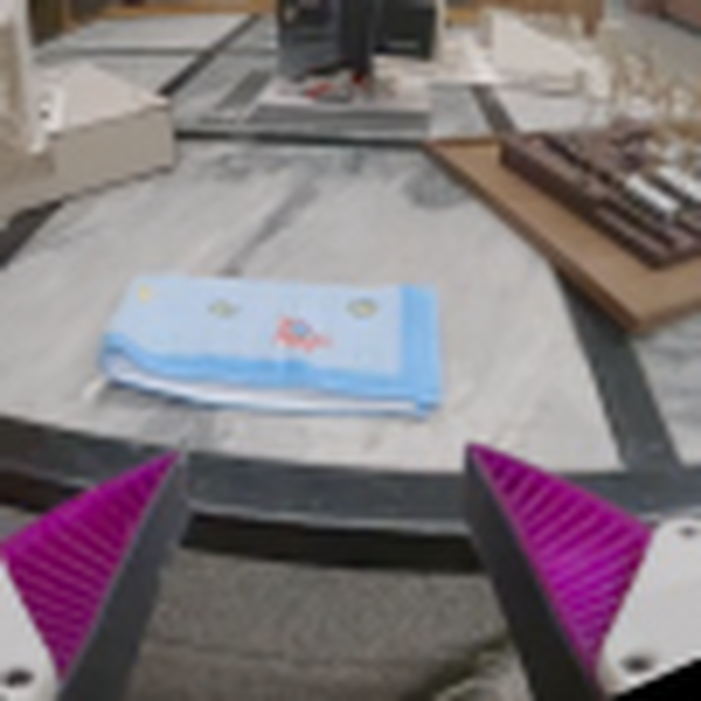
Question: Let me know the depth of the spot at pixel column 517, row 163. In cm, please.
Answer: 73.0 cm, roughly.

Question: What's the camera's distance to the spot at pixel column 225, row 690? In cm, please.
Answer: It's 65.9 cm away.

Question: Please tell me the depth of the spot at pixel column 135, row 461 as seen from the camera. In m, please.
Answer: Roughly 0.376 m.

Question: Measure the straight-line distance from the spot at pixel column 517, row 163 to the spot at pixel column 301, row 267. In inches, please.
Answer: ~13.6 in

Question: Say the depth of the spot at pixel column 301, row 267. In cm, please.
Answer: Roughly 56.4 cm from the viewpoint.

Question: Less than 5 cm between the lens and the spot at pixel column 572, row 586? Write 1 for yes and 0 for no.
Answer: 0

